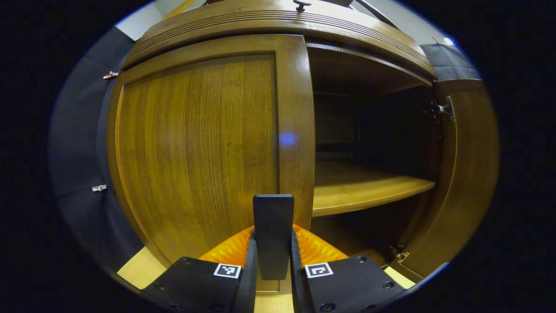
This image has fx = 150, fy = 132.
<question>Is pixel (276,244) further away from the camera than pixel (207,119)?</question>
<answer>No.</answer>
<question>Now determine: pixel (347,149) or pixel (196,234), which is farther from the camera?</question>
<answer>Pixel (347,149).</answer>
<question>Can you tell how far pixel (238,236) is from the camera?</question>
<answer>11.5 cm.</answer>
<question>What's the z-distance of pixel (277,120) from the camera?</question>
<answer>13.7 cm.</answer>
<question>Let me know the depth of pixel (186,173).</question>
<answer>13.7 cm.</answer>
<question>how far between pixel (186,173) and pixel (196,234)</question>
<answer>9.4 cm.</answer>
